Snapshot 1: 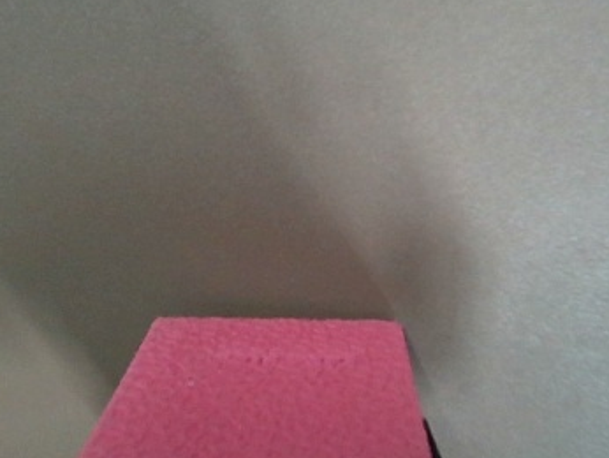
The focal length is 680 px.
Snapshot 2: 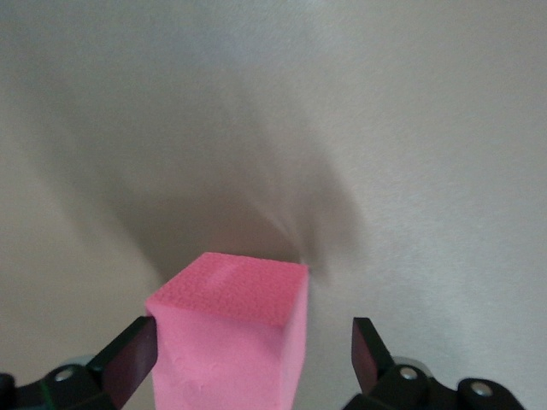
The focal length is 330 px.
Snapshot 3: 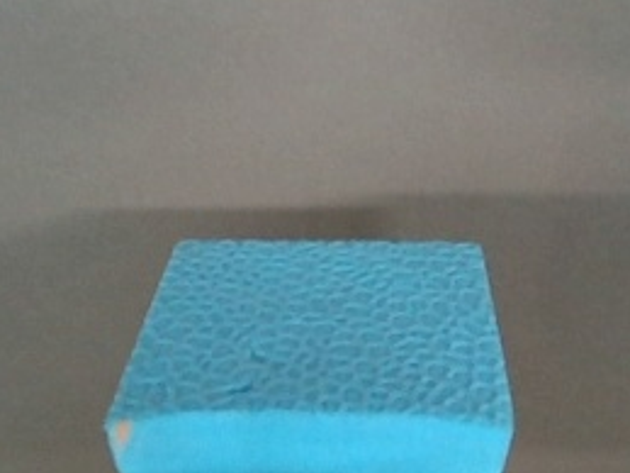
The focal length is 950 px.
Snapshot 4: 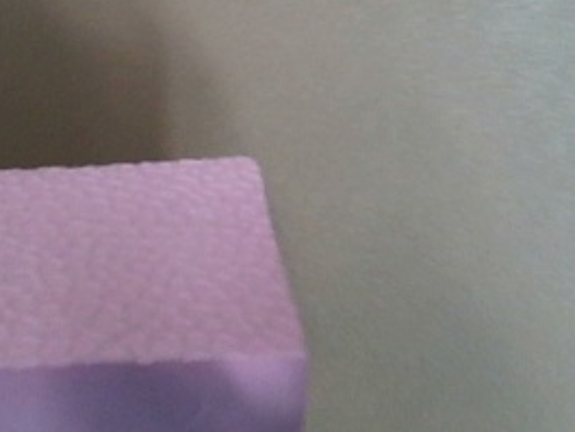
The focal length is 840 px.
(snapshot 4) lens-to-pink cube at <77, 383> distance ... 104 mm.
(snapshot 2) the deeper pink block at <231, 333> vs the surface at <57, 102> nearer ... The deeper pink block at <231, 333>.
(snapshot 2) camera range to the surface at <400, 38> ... 156 mm.
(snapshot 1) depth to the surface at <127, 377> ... 131 mm.
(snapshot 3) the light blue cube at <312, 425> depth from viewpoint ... 136 mm.
